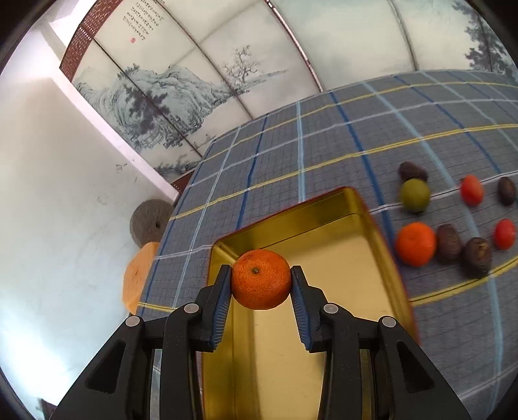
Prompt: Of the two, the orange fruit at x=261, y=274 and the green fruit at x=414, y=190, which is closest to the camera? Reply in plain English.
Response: Depth-wise, of the orange fruit at x=261, y=274 and the green fruit at x=414, y=190, the nearer is the orange fruit.

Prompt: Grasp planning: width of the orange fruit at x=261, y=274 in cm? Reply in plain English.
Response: The breadth of the orange fruit at x=261, y=274 is about 3.3cm.

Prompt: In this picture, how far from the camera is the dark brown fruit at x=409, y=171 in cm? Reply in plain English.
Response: From the lens, the dark brown fruit at x=409, y=171 is about 17.1cm away.

